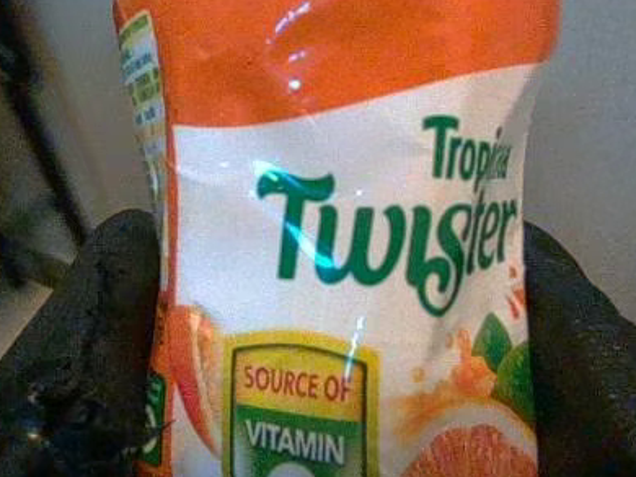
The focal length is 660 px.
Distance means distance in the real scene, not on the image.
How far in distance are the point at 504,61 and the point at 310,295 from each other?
0.098 feet

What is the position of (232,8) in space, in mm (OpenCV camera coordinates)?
(-8, -22, 60)

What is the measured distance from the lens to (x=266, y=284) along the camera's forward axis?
0.206 ft

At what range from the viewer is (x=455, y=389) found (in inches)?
2.61

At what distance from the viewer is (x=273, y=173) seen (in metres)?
0.061

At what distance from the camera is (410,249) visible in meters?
0.063

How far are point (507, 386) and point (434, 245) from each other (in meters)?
0.017

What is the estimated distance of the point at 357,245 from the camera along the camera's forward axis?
0.062 metres

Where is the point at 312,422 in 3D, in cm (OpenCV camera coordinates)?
(-0.1, 1.7, 6.3)

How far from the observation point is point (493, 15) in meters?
0.064

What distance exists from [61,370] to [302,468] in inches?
0.96

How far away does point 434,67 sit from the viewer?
0.202 feet

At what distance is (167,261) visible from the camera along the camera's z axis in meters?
0.067

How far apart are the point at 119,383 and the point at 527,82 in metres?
0.051

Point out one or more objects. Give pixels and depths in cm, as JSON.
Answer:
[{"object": "bottle", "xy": [336, 282], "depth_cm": 6.2}]
